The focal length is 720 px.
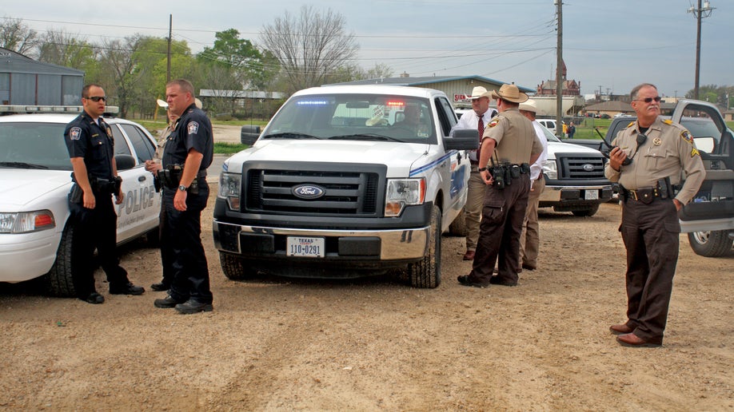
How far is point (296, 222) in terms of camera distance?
19.4 ft

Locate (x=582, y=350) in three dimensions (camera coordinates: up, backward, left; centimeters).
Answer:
(-99, -495, -148)

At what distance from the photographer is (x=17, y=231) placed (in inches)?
217

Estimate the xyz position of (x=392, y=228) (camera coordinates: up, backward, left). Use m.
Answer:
(-0.19, -5.91, -0.21)

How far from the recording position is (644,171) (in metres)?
5.01

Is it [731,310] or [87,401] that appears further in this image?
[731,310]

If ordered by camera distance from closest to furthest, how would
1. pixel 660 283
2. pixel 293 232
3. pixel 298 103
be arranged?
pixel 660 283, pixel 293 232, pixel 298 103

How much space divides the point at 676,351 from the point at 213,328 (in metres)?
3.27

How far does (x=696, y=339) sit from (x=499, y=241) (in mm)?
1950

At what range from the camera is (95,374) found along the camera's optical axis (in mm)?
4352

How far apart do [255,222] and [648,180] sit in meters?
3.05

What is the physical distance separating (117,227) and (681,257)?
6452mm

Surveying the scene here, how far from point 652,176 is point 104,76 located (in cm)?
6597

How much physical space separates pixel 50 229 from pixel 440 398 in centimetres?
352

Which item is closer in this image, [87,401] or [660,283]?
[87,401]

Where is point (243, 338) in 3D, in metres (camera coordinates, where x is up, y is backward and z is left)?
(-0.93, -5.07, 0.87)

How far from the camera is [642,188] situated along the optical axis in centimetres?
500

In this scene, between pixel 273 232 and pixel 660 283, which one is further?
pixel 273 232

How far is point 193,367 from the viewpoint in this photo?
4461mm

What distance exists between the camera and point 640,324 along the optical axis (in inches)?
199

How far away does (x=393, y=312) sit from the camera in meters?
5.80

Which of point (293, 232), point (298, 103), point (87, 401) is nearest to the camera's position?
point (87, 401)

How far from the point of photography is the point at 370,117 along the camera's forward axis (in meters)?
7.17
